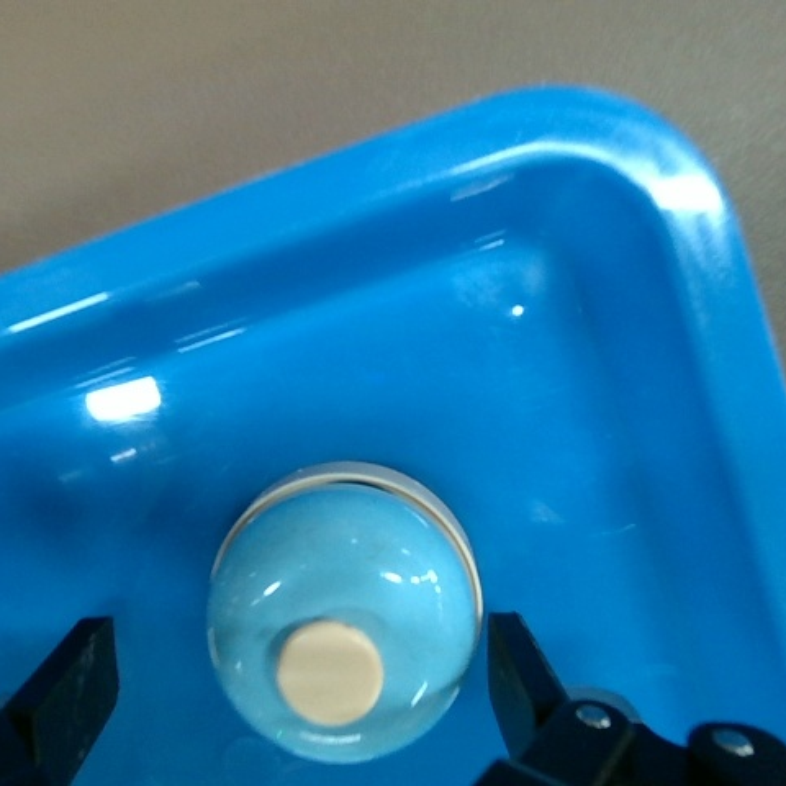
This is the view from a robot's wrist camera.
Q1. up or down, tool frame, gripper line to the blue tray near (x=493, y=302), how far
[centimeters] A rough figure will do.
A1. Up by 8 cm.

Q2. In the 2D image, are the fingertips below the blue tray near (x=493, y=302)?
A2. Yes.

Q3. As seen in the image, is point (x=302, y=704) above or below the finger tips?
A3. Below.

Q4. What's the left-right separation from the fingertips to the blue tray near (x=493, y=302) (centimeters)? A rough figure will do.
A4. Right by 5 cm.

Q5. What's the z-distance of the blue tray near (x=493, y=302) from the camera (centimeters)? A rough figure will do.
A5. About 15 cm.

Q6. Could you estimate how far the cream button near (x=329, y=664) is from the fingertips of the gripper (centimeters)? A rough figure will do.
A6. About 5 cm.

